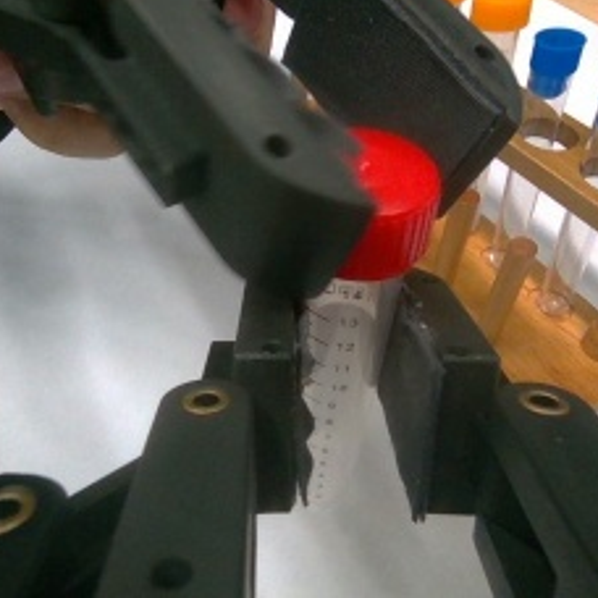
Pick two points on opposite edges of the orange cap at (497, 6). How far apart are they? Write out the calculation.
Real size: about 2.0 cm
Endpoints: (473, 6), (531, 6)
Size in pixels = 531 - 473 = 58 px
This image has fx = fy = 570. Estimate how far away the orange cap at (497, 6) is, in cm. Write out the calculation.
Distance from the camera = focal length * real size / size in pixels = 570 * 2.0 / 58 = 19.7 cm
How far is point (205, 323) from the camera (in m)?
0.264
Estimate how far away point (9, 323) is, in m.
0.265
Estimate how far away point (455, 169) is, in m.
0.082
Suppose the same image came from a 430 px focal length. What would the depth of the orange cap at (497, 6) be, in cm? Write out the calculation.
Distance from the camera = focal length * real size / size in pixels = 430 * 2.0 / 58 = 14.8 cm
